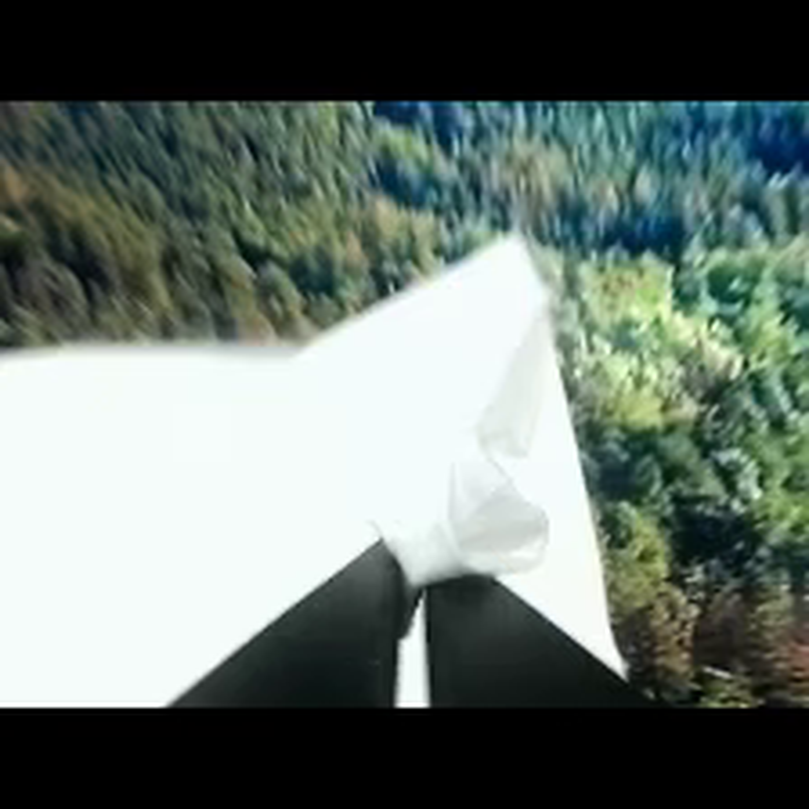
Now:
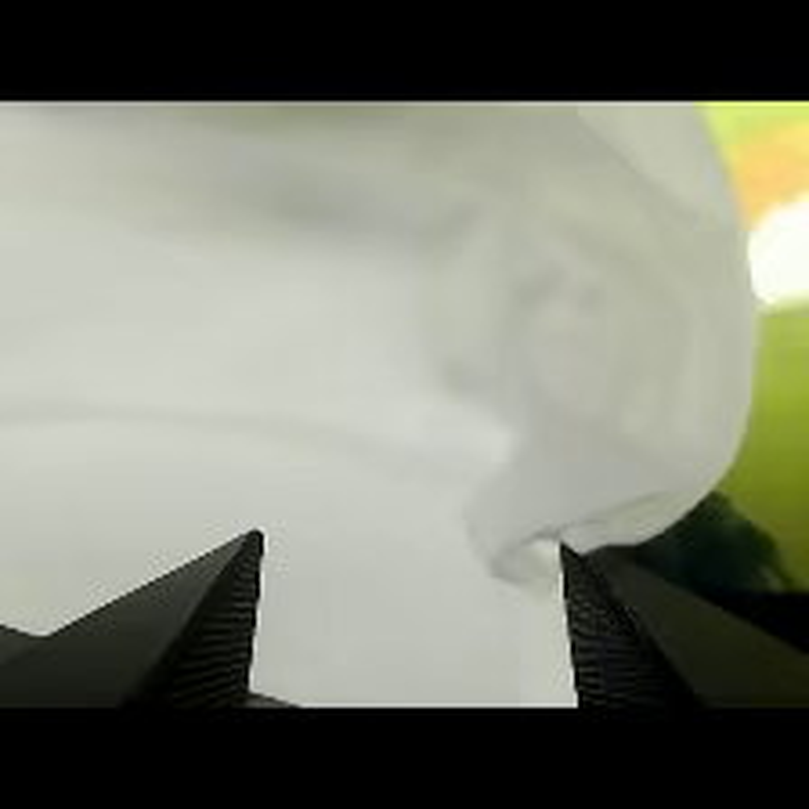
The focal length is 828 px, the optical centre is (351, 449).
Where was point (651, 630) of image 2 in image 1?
on the gripper
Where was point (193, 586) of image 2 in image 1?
on the gripper
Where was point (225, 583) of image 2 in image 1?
on the gripper
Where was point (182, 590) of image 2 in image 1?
on the gripper
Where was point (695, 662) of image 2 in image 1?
on the gripper
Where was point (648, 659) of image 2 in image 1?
on the gripper
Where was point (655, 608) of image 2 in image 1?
on the gripper
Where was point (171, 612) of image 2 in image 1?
on the gripper
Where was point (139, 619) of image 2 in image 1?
on the gripper
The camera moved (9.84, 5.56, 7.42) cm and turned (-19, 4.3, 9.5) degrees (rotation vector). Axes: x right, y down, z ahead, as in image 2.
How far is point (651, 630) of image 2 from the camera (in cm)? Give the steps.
Match in image 1: it moves with the camera, so can't triangulate
Estimated depth ≈ 14.0 cm
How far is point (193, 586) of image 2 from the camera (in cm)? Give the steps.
Match in image 1: it moves with the camera, so can't triangulate
Estimated depth ≈ 14.5 cm
